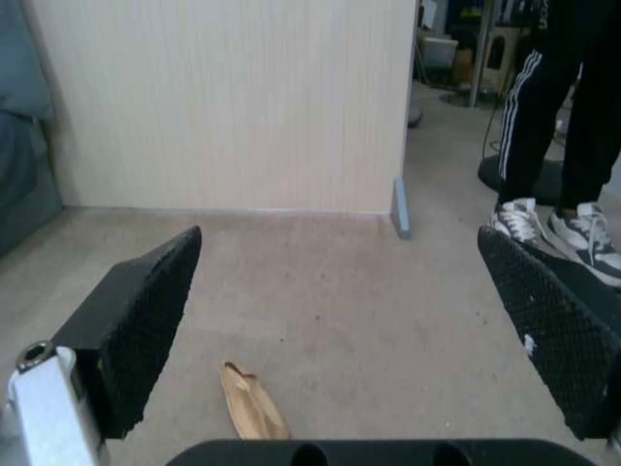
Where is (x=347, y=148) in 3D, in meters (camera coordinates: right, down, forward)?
(0.128, -0.221, 1.116)

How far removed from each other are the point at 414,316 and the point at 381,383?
197mm

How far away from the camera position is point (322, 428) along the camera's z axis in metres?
0.573

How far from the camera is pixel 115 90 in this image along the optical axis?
107.0 centimetres

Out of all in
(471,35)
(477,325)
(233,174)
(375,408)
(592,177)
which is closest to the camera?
(375,408)

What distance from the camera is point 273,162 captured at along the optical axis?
1145mm

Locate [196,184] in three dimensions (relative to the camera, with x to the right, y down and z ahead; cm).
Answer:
(-42.5, -13.6, 119.0)

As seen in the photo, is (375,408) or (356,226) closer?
(375,408)

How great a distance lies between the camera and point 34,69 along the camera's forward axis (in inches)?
39.11

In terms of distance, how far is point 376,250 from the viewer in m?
1.017

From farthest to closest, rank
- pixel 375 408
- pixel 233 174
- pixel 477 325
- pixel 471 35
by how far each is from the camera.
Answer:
pixel 471 35, pixel 233 174, pixel 477 325, pixel 375 408

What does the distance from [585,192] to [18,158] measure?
1.721 metres

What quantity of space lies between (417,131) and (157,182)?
5.157 feet

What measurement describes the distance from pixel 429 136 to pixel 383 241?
3.691 feet

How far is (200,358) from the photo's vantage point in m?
0.690

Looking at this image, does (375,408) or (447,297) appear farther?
(447,297)

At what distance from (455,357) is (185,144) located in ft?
3.231

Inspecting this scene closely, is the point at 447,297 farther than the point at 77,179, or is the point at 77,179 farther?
the point at 77,179

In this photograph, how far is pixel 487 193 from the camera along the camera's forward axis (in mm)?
1348

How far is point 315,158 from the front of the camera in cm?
113.5

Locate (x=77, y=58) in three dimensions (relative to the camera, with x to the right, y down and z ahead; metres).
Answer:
(-0.761, -0.427, 1.035)

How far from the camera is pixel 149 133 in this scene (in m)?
1.123

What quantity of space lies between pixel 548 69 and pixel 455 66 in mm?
2742
